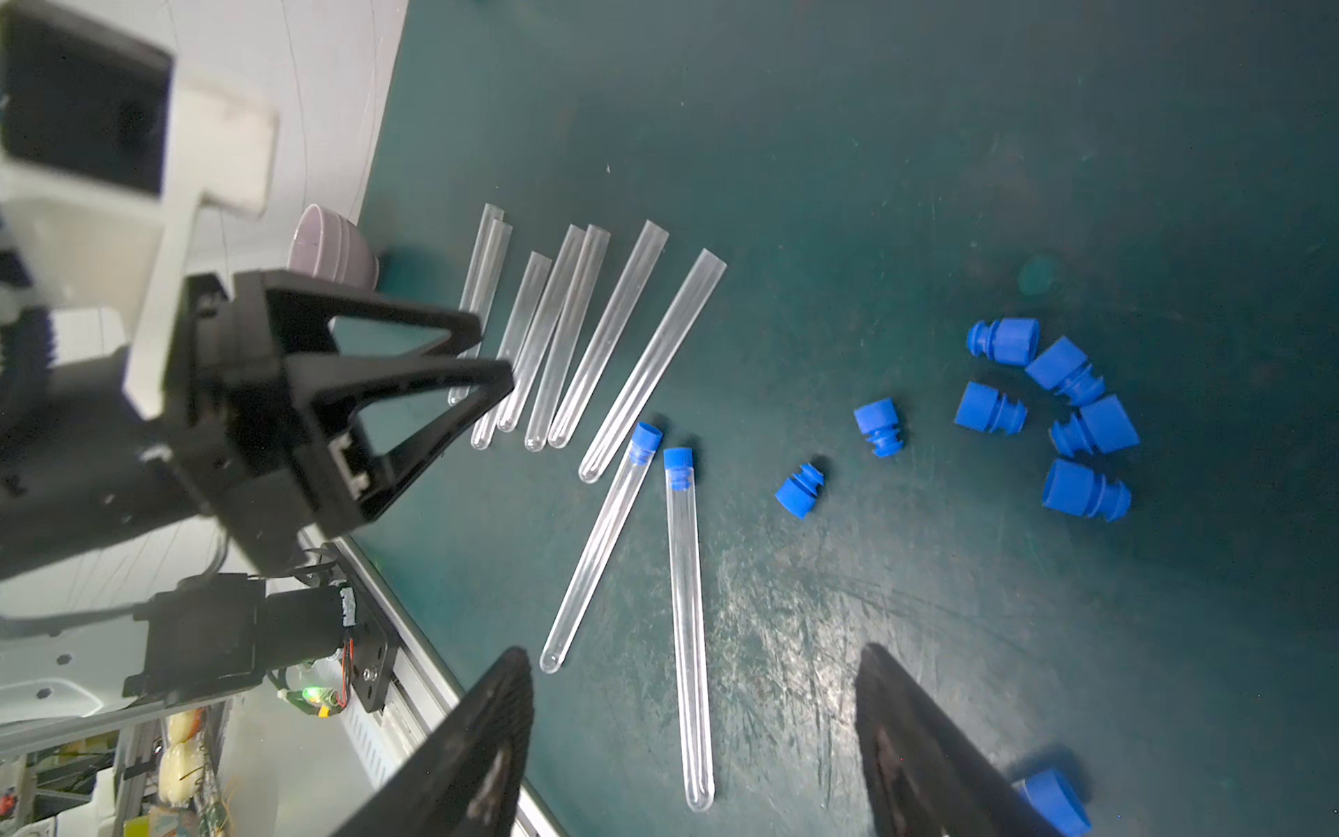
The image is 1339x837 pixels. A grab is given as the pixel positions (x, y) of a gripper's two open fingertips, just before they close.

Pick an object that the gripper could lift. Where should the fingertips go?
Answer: [[772, 465], [839, 518]]

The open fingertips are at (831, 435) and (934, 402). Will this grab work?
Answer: Yes

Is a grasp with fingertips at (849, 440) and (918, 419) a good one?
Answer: Yes

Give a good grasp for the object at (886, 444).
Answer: [[842, 444], [928, 414]]

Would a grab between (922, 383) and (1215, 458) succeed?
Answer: No

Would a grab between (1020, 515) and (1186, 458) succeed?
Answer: Yes

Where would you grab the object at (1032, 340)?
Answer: [[1006, 298], [1107, 545]]

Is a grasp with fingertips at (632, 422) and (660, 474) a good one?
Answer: Yes

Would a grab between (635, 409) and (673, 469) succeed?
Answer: No

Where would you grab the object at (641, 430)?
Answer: [[632, 421], [659, 476]]

